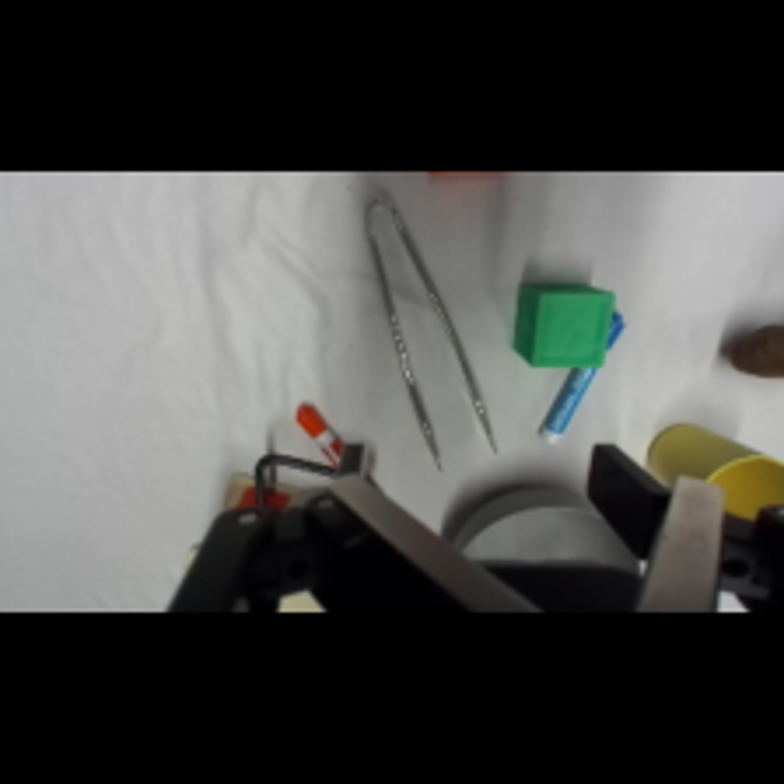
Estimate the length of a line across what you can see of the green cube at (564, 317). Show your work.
Actual span ≈ 5.7 cm
Edges: (560, 364), (568, 288)
Apparent span = √((568 − 560)² + (364 − 288)²) = 76 px
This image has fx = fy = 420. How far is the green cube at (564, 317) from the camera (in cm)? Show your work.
Distance from the camera = focal length × actual span / apparent span = 420 × 5.7 / 76 = 31.5 cm
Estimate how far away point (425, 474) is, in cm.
40.9
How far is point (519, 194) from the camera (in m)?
0.326
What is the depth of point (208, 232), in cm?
33.3
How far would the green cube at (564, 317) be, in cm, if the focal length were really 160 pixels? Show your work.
Distance from the camera = focal length × actual span / apparent span = 160 × 5.7 / 76 = 12.0 cm
